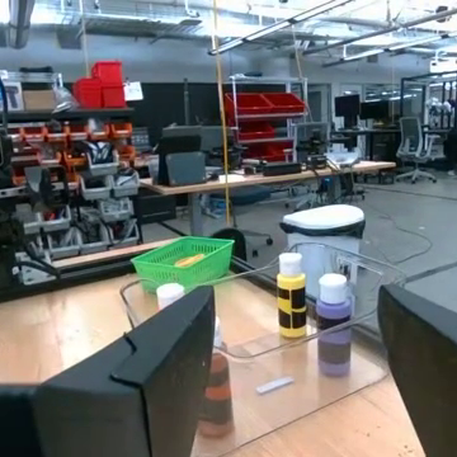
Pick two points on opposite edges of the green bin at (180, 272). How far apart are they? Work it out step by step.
Physical size ≈ 16.1 cm
Opposite edges: (140, 279), (232, 248)
Apparent size = sqrt((232 - 140)^2 + (279 - 248)^2) = 97 px
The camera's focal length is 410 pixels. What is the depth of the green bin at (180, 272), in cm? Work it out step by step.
Distance from the camera = focal length * physical size / apparent size = 410 * 16.1 / 97 = 68.1 cm
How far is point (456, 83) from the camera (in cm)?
572.6
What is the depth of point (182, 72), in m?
5.314
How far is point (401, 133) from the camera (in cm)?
598.1
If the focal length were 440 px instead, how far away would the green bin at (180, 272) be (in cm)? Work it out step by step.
Distance from the camera = focal length * physical size / apparent size = 440 * 16.1 / 97 = 73.0 cm
